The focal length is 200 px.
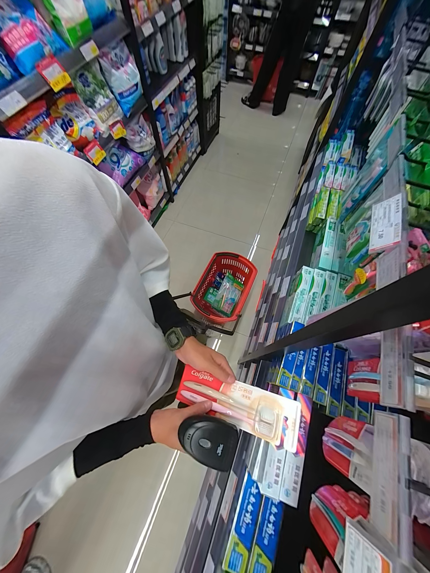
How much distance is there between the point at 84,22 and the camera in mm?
786

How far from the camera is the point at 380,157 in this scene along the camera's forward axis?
0.544 m

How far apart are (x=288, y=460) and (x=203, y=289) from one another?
987 mm

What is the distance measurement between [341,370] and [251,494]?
1.310 feet

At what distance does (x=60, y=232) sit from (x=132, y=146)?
1.450 metres

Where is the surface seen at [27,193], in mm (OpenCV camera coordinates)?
(-167, -83, 175)

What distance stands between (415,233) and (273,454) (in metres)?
0.523

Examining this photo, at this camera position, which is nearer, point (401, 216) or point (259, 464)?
point (401, 216)

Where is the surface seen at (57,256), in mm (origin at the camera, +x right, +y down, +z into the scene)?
(-159, -30, 197)

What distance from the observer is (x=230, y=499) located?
53.4cm

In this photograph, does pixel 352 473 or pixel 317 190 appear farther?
pixel 317 190

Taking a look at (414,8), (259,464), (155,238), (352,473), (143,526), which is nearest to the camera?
(352,473)

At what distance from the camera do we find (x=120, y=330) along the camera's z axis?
28.3 centimetres

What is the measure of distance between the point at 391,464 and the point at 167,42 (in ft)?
7.847

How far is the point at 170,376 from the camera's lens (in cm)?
55.8

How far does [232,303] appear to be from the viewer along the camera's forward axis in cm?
134.9

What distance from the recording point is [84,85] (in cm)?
95.0

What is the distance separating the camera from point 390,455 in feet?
0.611

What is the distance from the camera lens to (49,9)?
0.722 m

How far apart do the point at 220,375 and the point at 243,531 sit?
437 millimetres

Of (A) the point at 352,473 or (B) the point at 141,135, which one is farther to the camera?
(B) the point at 141,135

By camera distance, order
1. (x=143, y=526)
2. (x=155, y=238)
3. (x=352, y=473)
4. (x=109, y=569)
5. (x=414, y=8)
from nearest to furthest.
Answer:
(x=352, y=473)
(x=155, y=238)
(x=414, y=8)
(x=109, y=569)
(x=143, y=526)

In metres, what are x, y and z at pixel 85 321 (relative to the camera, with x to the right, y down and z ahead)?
(-0.149, 0.040, 0.227)
